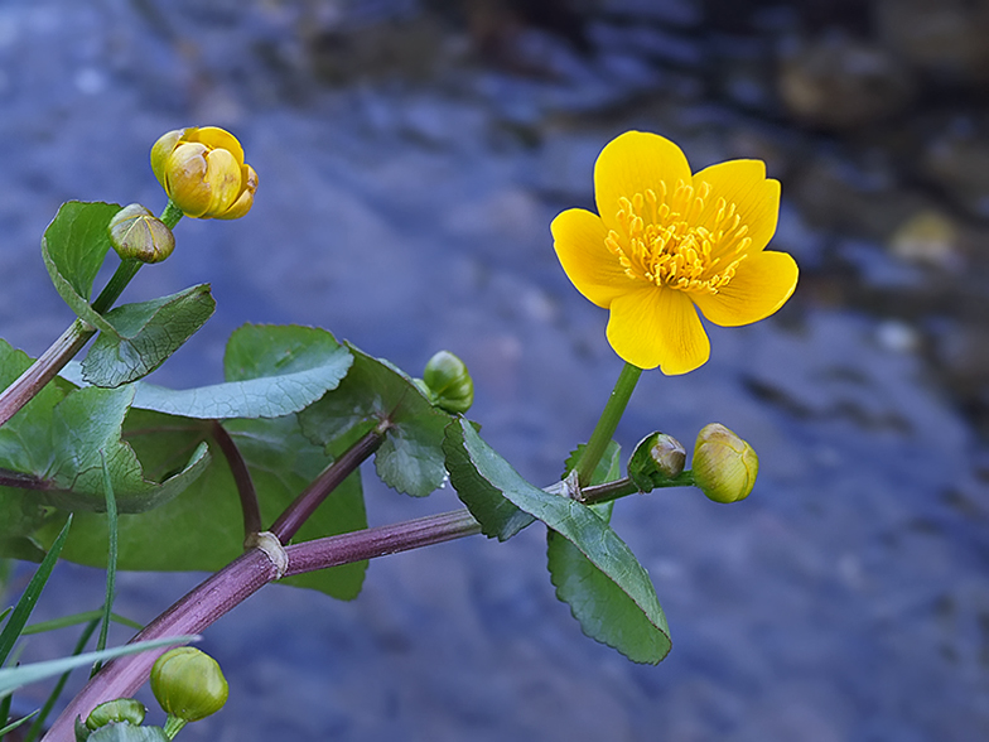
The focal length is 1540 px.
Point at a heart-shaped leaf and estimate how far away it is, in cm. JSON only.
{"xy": [584, 534], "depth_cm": 22.8}
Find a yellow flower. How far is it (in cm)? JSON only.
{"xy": [674, 250], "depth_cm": 25.9}
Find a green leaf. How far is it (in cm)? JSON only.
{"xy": [218, 501], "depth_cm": 27.2}
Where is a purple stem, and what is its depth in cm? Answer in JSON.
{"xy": [247, 586], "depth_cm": 23.1}
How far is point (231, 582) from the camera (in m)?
0.23
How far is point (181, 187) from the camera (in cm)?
22.4
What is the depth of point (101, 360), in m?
0.23
